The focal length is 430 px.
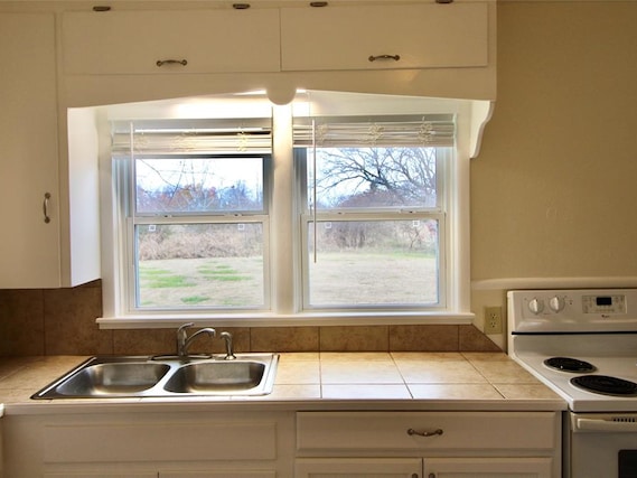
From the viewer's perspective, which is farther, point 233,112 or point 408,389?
point 233,112

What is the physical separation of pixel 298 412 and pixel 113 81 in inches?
54.6

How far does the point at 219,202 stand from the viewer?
2019mm

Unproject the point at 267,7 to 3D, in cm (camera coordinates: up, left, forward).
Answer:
(88, 20, 163)

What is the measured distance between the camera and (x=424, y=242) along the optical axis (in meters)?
2.04

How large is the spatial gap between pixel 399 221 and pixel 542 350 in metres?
0.82

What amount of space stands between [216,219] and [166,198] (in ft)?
0.86

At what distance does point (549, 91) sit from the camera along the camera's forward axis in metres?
1.91

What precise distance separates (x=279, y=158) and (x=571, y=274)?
1.39 metres

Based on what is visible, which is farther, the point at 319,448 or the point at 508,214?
the point at 508,214

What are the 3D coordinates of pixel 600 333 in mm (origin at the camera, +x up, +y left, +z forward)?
(-400, -1197, 1879)

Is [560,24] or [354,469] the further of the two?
[560,24]

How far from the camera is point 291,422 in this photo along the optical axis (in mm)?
1436

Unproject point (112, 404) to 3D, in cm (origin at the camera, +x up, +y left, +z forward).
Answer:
(-54, 68, 139)

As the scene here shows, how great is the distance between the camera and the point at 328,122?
1.98 meters

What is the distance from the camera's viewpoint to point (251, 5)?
64.1 inches

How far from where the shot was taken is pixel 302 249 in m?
2.01

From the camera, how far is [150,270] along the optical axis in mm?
2018

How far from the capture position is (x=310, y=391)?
149 centimetres

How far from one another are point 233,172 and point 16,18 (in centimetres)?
100

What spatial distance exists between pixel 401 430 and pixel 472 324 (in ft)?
2.34
